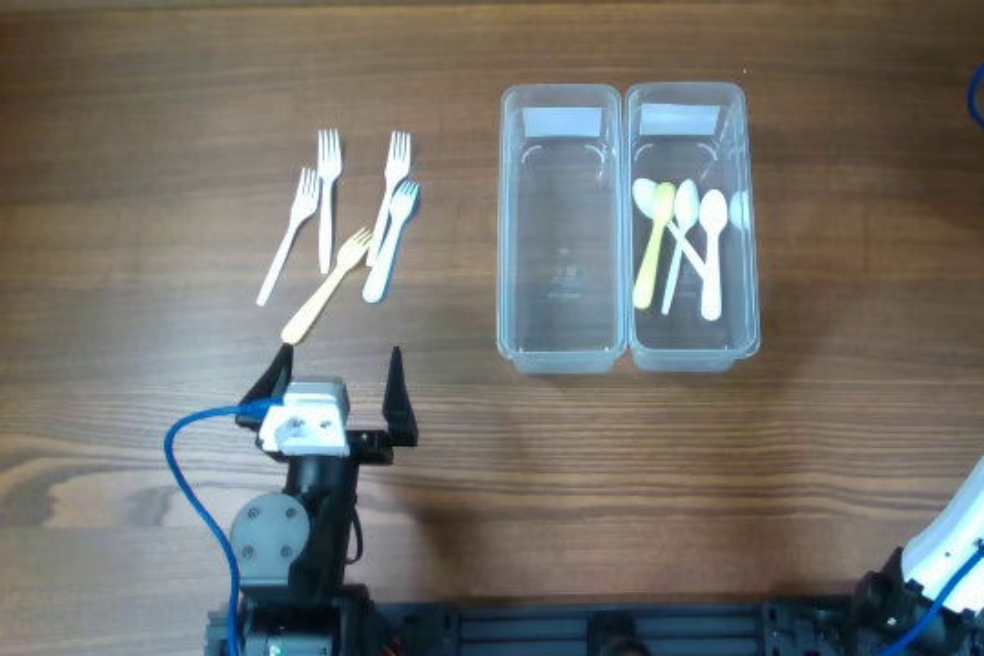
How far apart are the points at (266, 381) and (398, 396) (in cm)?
11.4
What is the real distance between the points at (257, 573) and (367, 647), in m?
0.17
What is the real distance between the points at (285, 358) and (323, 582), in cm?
20.3
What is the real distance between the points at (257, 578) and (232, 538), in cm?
3.5
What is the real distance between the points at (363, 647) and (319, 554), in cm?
13.3
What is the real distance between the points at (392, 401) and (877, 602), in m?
0.45
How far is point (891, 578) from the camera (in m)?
0.71
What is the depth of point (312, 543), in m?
0.60
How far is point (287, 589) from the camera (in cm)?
57.6
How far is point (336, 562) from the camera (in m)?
0.66
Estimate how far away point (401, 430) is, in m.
0.71
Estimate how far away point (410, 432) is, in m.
0.72
